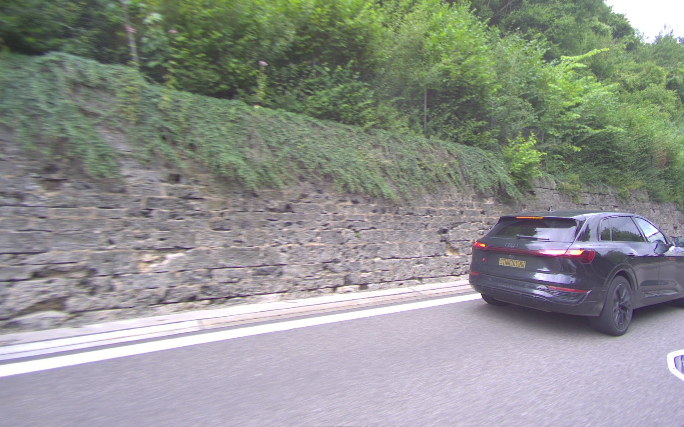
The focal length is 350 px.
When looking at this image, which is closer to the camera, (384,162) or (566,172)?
(384,162)

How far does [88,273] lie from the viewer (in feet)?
14.9

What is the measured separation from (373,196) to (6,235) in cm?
556

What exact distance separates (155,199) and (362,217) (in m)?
3.62

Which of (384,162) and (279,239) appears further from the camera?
(384,162)

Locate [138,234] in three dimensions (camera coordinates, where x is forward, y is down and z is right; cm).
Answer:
(494, 25, -291)

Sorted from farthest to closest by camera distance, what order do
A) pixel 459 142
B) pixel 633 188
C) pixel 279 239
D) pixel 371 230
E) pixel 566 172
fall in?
pixel 633 188 > pixel 566 172 > pixel 459 142 > pixel 371 230 > pixel 279 239

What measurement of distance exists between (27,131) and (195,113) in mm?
2096

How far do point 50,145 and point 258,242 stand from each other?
3026 mm

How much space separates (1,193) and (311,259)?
13.8 feet

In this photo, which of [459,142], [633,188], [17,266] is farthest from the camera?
[633,188]

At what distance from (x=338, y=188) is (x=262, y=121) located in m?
1.81

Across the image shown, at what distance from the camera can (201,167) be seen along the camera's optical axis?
5.57m

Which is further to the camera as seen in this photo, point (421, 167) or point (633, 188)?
point (633, 188)

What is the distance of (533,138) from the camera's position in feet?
37.8

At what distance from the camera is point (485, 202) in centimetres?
909

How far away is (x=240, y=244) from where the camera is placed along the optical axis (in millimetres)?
5633

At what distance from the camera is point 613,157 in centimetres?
1324

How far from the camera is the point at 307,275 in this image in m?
6.07

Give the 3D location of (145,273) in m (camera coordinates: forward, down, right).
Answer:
(4.89, 0.77, -2.78)

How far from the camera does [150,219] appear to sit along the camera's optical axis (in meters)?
5.04

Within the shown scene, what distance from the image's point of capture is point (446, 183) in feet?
27.4

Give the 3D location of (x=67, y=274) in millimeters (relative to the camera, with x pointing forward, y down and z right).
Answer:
(4412, 710, -3490)
